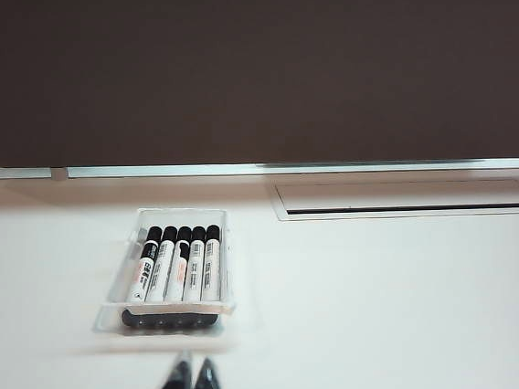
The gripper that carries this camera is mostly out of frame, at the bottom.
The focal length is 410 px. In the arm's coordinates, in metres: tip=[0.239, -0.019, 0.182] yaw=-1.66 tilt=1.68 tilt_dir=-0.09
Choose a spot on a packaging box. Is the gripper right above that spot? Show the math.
Packaging box: pixel (117, 305)
Going straight down, the gripper lands: below the image
Error right in the image ≈ -0.084 m
Error up in the image ≈ 0.194 m
Image right, in the arm's axes = (cos(yaw), sin(yaw)) = (cos(-1.66), sin(-1.66)) = (-0.089, -0.996)
Image up, in the arm's axes = (-sin(yaw), cos(yaw)) = (0.996, -0.089)
Move = error right × image right + error up × image up = -0.084 × (-0.089, -0.996) + 0.194 × (0.996, -0.089) = (0.201, 0.066) m
Target = tip + move = (0.239, -0.019) + (0.201, 0.066) = (0.440, 0.047) m
Distance to move = √(0.201² + 0.066²) = 0.212 m
Lined up (within 0.02 m)? 0.212 ≥ 0.02, so no
